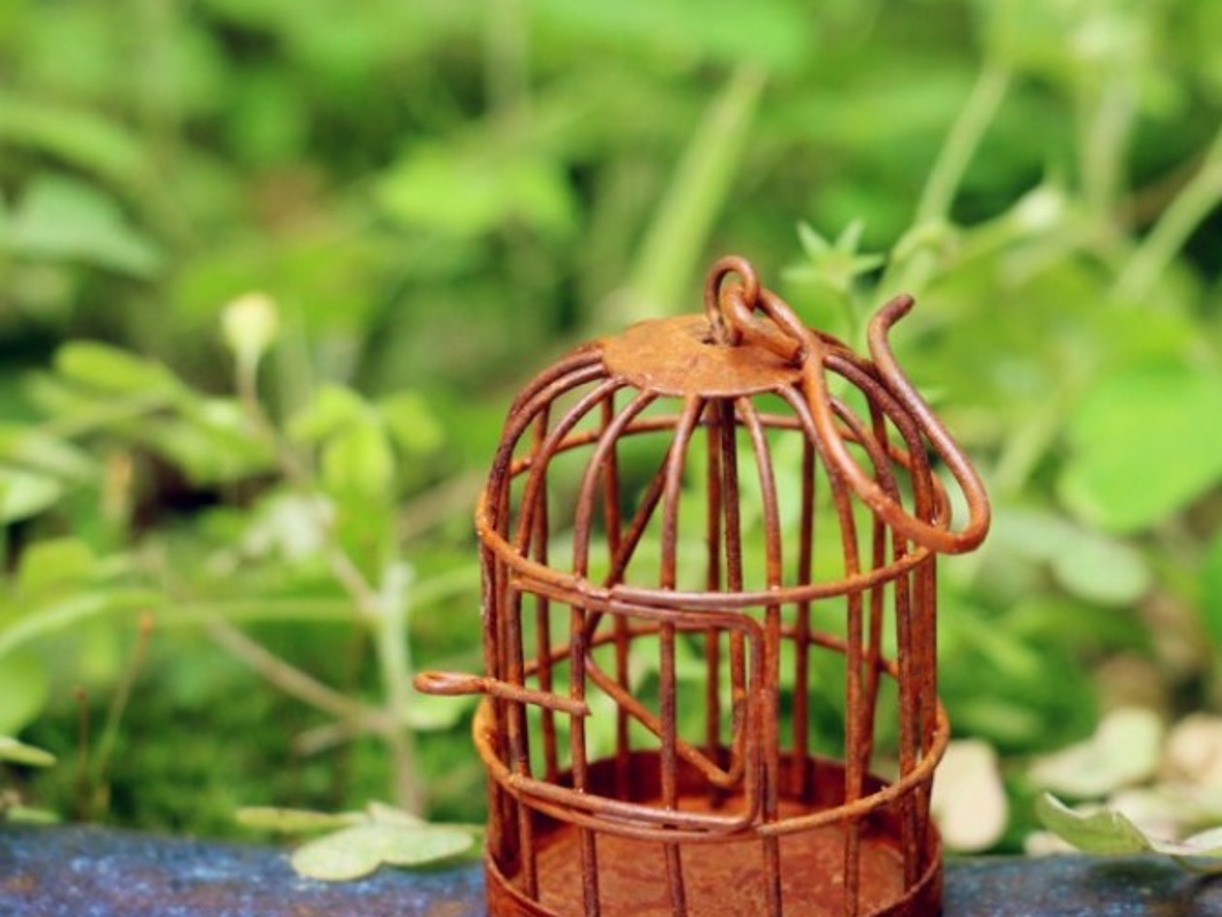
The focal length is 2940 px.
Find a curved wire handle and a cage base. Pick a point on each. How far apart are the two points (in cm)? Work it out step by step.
Curved wire handle: at (819, 403), depth: about 20.9 cm
Cage base: at (717, 912), depth: about 22.8 cm
Gap across the image: about 4.0 cm
Depth gap = 22.8 - 20.9 = 1.9 cm
Total distance = sqrt(gap across the image^2 + depth gap^2) = sqrt(4.0^2 + 1.9^2) = 4.4 cm
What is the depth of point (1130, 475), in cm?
29.1
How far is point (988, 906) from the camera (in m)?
0.23
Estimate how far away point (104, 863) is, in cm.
24.2
